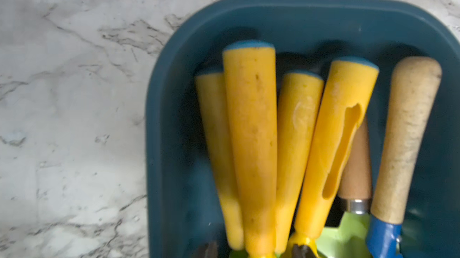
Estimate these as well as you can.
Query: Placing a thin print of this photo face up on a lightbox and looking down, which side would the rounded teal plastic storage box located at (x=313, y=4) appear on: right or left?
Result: right
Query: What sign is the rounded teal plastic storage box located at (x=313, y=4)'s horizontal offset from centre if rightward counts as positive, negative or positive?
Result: positive
